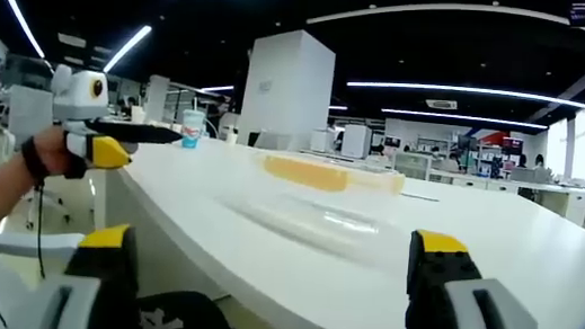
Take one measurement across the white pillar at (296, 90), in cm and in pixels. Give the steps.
True size ≈ 139.2 cm
Opposite edges: (245, 83), (329, 95)
Apparent size = √((329 - 245)² + (95 - 83)²) = 85 px
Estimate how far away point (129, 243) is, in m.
0.088
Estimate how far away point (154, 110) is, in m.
5.394
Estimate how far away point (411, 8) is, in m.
2.394
